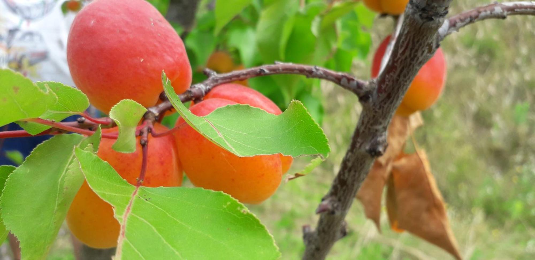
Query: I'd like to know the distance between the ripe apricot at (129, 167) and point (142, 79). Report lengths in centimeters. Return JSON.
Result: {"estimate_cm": 3.3}
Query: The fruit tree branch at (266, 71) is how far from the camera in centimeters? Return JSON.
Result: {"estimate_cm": 21.8}
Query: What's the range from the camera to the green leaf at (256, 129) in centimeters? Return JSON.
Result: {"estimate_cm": 18.4}
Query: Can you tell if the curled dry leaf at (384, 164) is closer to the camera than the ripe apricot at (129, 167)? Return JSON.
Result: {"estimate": false}
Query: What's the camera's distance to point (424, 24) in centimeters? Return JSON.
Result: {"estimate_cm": 19.8}
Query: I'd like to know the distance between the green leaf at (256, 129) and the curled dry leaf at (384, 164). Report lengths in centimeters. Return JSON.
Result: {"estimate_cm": 17.3}
